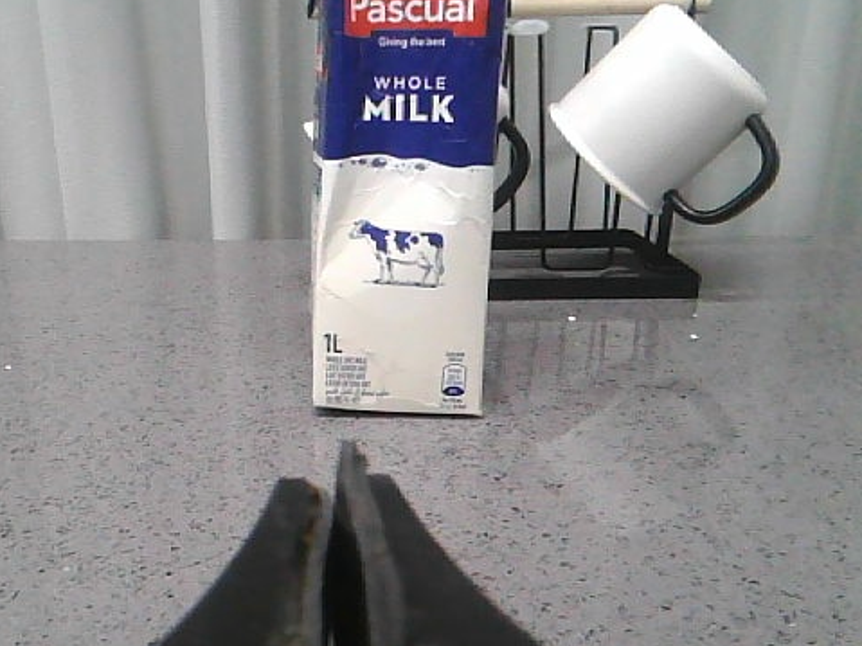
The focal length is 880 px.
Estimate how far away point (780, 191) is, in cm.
70.5
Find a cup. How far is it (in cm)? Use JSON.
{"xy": [661, 105], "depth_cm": 49.2}
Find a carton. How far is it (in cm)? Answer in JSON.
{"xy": [413, 15], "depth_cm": 33.6}
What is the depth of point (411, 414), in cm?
39.7
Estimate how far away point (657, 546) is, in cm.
29.9
